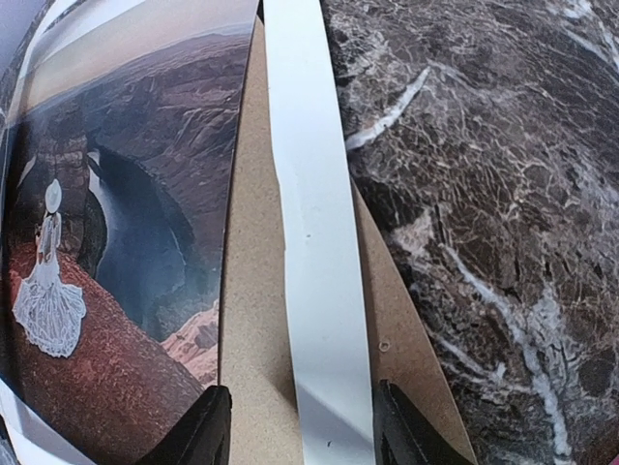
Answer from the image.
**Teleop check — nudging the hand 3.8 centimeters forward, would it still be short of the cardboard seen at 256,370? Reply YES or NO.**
NO

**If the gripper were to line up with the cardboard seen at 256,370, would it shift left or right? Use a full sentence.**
To center on the cardboard seen at 256,370, the arm must translate left.

